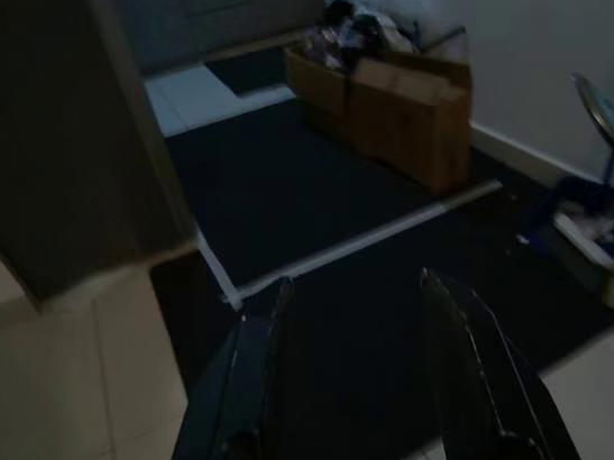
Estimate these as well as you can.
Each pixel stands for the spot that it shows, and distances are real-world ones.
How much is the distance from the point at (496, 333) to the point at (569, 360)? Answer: around 40.1 inches
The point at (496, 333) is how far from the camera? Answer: around 3.2 inches
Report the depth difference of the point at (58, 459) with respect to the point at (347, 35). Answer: around -24.7 inches
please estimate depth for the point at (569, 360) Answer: around 36.5 inches
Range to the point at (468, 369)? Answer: around 3.1 inches
